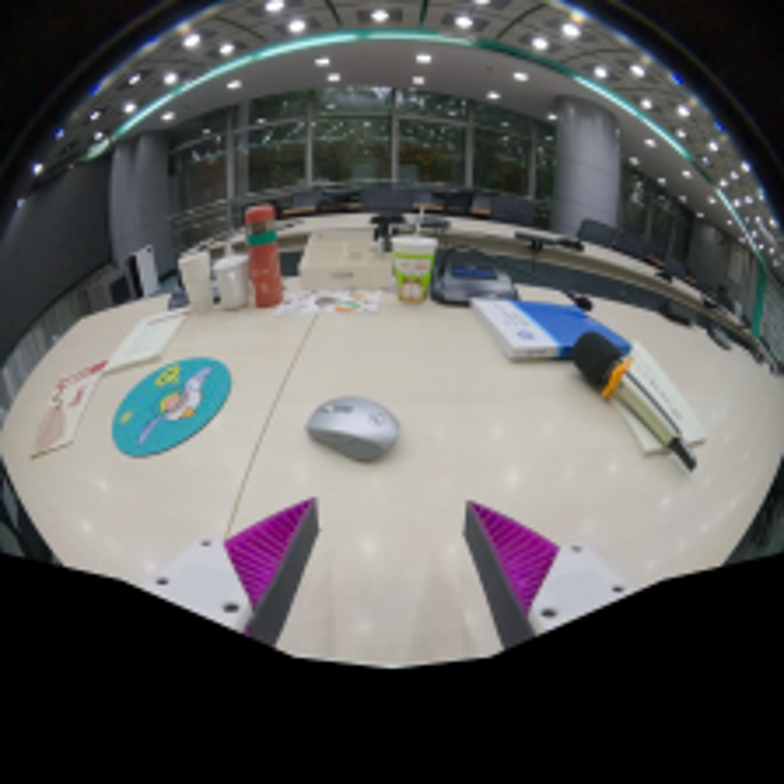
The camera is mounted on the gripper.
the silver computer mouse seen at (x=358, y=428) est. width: 57 mm
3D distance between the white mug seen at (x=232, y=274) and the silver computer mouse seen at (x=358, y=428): 485 mm
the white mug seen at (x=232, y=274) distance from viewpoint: 545 mm
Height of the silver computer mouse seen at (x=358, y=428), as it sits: 36 mm
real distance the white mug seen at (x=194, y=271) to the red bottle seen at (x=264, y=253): 183 mm
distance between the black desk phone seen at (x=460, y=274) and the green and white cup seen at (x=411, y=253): 168 mm
